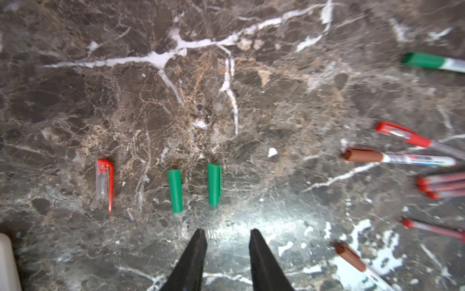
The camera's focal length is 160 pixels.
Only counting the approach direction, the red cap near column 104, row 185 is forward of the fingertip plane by 6.6 cm.
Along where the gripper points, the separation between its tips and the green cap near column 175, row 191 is 6.3 cm.
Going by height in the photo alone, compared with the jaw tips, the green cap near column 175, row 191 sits higher.
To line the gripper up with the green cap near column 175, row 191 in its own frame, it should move 4.8 cm left and 2.2 cm down.
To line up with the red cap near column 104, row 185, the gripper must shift left.
